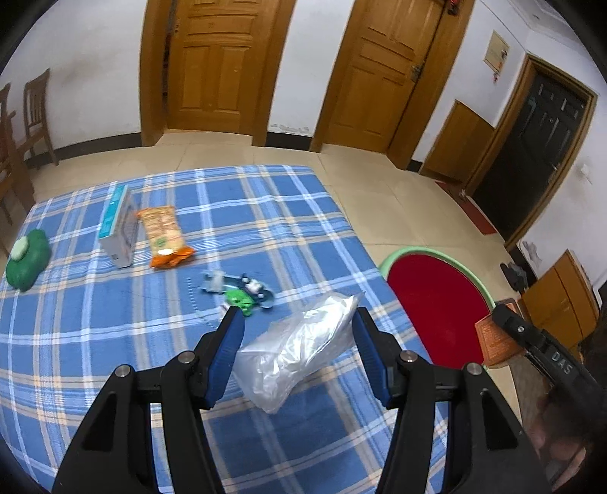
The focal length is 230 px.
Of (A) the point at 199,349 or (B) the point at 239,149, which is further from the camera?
(B) the point at 239,149

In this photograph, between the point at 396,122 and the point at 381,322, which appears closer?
the point at 381,322

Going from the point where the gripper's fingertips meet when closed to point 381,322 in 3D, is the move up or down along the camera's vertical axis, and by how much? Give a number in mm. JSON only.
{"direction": "down", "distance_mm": 40}

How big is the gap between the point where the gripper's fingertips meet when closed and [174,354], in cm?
12.5

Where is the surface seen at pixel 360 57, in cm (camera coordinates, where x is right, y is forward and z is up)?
(47.9, 133.4, 153.5)

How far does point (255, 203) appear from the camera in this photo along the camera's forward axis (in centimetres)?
31.3

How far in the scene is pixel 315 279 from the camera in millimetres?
251

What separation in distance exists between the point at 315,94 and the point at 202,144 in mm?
911

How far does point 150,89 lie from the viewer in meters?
1.08

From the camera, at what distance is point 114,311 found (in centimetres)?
16.9

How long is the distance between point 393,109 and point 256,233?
2187mm

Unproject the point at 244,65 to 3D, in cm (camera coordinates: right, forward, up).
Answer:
(-41.6, 128.6, 136.9)

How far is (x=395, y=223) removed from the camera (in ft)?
4.48

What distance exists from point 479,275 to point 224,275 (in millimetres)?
1667

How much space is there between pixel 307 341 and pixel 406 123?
233.1 centimetres

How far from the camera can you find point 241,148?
5.149 ft

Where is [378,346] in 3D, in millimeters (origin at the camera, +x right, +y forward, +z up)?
(30, 82, -37)

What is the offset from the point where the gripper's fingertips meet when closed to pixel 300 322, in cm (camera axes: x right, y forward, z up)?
(0.0, -2.1, 0.1)

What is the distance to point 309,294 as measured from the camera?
9.28 inches

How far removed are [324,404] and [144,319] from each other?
7.03 inches

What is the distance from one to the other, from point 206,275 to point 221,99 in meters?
1.85

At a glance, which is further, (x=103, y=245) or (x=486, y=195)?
(x=486, y=195)

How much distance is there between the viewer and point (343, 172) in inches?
64.49

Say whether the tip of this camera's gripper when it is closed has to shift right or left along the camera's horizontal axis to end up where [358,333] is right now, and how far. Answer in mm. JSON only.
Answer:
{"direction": "right", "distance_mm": 27}

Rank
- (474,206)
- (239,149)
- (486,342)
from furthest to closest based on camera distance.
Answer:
(474,206), (239,149), (486,342)

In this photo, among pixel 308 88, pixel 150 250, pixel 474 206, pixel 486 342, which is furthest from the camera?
pixel 474 206

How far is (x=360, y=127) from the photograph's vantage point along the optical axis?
6.155ft
